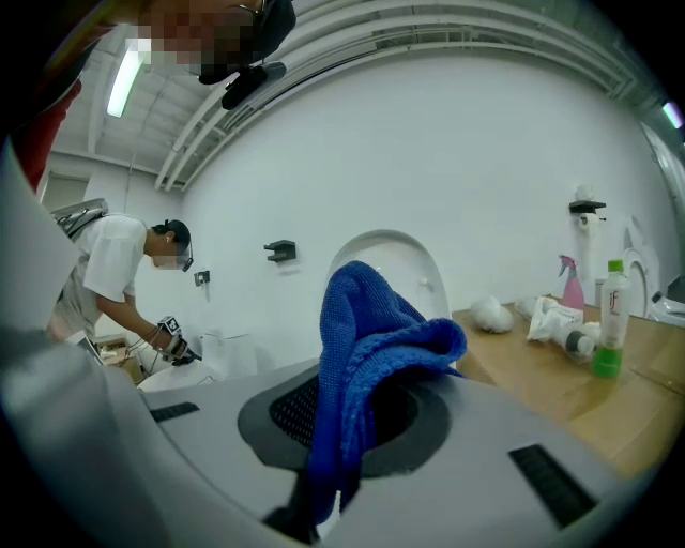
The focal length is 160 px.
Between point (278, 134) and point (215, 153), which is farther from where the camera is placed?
point (215, 153)

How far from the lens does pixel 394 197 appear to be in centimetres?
73.6

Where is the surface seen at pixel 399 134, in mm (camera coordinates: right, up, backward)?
(306, 807, -715)

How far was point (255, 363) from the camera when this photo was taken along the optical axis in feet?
2.966

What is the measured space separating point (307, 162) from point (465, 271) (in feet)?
3.698

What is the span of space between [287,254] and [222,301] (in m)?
0.950

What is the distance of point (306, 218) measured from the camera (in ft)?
3.030

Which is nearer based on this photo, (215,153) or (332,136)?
(332,136)

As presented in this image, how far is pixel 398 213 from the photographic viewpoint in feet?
2.394

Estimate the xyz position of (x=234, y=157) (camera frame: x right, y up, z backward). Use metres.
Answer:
(-1.206, 1.289, -1.312)

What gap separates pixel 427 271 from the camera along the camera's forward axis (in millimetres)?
393

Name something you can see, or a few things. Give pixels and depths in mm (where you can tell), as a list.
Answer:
- blue cloth [368, 344]
- toilet lid [396, 263]: 450 mm
- green cap [615, 265]
- pink spray bottle [572, 282]

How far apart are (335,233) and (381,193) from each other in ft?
1.055

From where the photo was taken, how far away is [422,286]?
406 millimetres

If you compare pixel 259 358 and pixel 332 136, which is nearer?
pixel 332 136

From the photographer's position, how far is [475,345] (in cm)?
33.4

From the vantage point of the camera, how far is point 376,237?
48.1cm

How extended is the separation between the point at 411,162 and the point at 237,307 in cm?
159.6
